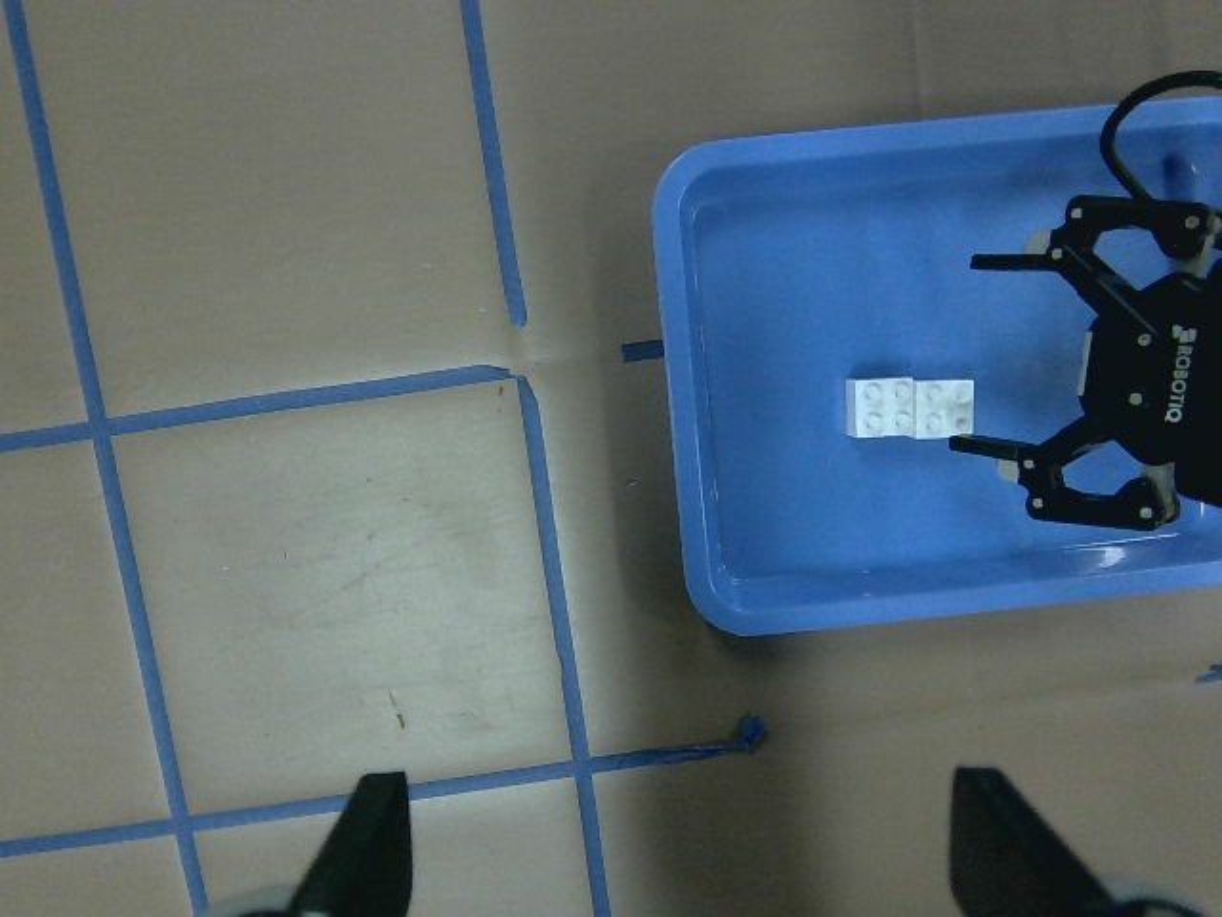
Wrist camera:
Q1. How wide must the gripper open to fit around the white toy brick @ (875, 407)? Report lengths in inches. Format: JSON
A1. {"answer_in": 1.4}

